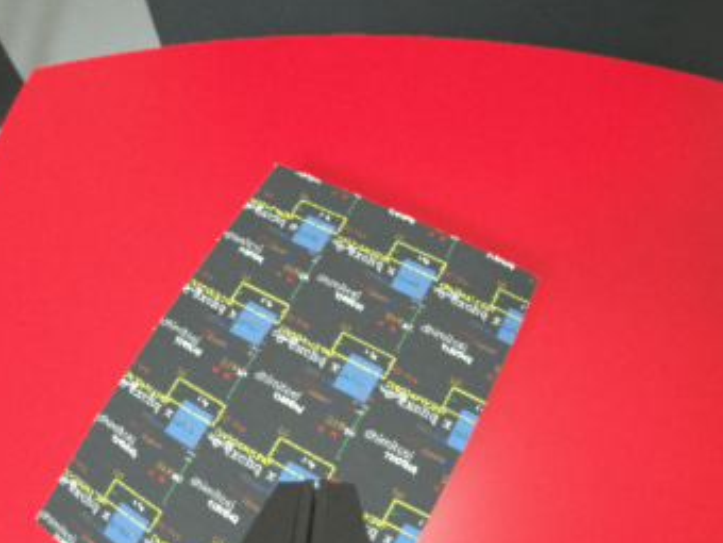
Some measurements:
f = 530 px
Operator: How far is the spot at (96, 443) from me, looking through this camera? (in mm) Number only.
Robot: 195
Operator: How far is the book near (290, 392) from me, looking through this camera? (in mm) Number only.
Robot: 207
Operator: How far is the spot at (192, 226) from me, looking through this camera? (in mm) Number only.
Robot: 265
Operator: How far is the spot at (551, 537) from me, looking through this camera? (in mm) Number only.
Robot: 191
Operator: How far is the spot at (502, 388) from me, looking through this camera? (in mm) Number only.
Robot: 223
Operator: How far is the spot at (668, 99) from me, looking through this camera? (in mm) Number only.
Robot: 321
